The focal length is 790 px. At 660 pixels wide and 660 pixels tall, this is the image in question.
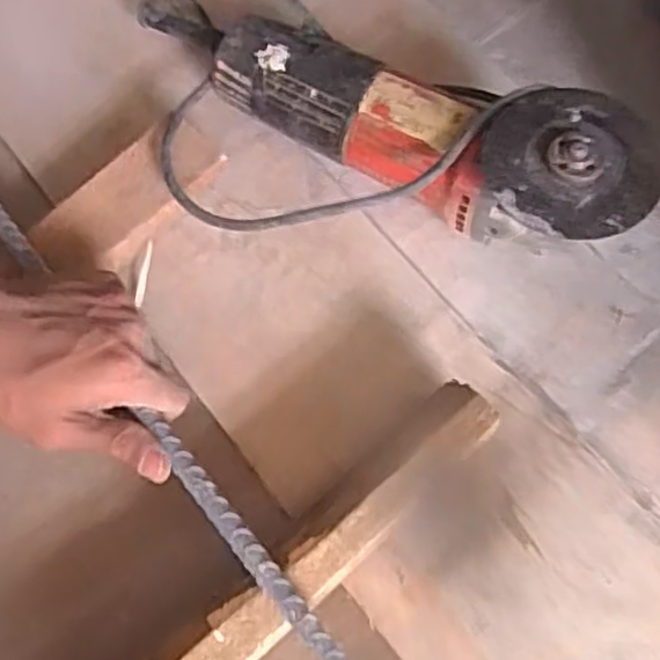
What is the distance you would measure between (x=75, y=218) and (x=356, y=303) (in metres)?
0.17

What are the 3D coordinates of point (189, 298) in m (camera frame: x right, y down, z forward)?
(-0.085, -0.019, 0.479)

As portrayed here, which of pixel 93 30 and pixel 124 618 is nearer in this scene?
pixel 124 618

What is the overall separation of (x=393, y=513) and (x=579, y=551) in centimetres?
11.7

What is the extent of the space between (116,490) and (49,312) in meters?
0.12

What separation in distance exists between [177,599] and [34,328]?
0.523ft

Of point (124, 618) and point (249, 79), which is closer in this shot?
point (124, 618)

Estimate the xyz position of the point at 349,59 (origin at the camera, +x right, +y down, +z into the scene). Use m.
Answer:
(0.011, -0.162, 0.470)

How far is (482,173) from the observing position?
0.43 meters

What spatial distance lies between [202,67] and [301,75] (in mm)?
102

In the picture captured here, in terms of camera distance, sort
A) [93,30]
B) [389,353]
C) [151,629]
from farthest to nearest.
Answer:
[93,30] > [389,353] > [151,629]

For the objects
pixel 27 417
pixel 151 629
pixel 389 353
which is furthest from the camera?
pixel 389 353

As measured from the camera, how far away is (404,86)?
45.6cm

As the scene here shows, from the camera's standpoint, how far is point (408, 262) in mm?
481

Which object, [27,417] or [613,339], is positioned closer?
[27,417]

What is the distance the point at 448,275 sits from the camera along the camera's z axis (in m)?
0.47

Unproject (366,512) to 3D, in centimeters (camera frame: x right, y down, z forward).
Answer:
(1.7, 8.5, 37.1)

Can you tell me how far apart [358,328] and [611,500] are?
0.553ft

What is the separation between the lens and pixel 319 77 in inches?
18.10

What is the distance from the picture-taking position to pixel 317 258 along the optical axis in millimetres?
482

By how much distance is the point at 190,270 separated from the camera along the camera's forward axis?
48.3 cm

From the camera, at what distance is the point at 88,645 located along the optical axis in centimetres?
41.4

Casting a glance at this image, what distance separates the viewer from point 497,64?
552 mm
